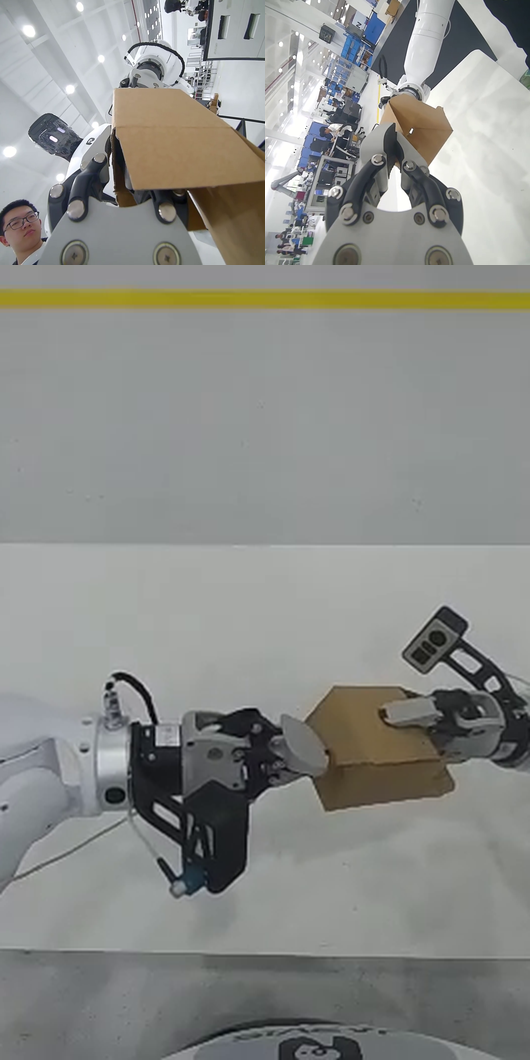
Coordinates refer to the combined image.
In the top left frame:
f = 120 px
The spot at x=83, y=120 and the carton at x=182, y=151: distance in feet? 14.8 ft
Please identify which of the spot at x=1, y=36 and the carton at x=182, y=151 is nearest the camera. the carton at x=182, y=151
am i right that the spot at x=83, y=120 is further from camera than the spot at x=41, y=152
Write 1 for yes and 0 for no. 1
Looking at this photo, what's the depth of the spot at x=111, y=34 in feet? 15.2 ft
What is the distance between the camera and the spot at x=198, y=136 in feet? 0.3 ft
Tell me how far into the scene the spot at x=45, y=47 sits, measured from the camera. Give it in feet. 9.7 ft
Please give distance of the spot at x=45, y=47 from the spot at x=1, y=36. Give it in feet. 3.3 ft
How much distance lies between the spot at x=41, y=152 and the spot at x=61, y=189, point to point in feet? 13.5 ft
